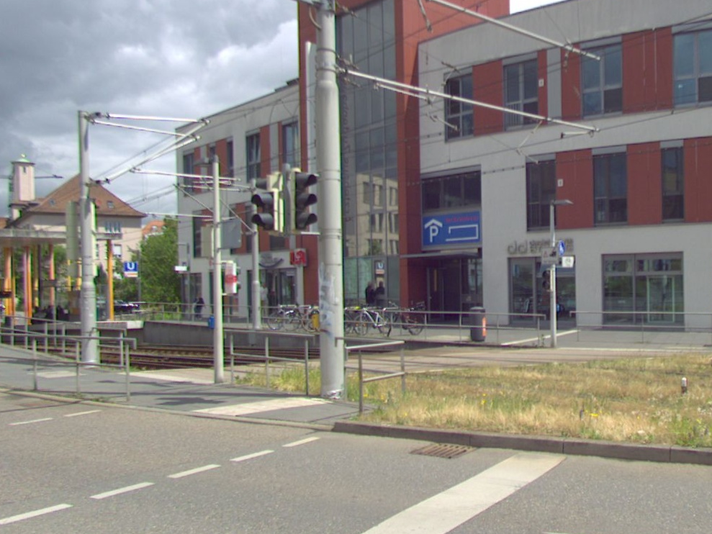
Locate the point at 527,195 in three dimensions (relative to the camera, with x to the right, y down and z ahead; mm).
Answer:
(6794, -2777, 27837)

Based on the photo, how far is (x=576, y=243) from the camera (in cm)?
2626

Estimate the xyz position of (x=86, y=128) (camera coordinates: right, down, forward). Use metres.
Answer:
(-6.31, -3.20, 18.58)

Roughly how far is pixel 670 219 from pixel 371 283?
1409 cm

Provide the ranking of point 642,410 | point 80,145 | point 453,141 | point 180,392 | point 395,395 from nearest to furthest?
1. point 642,410
2. point 395,395
3. point 180,392
4. point 80,145
5. point 453,141

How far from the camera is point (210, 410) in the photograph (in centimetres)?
1009

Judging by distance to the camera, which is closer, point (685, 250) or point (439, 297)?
point (685, 250)

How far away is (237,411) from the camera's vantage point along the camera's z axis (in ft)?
32.9

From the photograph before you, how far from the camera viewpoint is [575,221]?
2638 cm

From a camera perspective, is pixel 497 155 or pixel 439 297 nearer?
pixel 497 155

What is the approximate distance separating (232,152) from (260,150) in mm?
3169

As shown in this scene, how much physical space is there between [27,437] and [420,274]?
24.0 meters

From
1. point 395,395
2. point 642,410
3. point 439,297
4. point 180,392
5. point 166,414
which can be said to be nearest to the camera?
point 642,410

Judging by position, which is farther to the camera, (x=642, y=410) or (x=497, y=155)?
(x=497, y=155)

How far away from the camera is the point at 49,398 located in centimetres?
1232

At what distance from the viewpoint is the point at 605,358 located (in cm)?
1629

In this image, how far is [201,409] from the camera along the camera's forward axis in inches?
404

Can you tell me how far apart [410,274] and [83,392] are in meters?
19.6

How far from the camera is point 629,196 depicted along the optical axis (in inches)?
985

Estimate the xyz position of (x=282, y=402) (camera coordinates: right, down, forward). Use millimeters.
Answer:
(-1034, 1933, 10796)

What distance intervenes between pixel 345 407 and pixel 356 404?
1.26 ft

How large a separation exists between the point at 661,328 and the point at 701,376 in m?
8.83

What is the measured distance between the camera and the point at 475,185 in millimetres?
29779
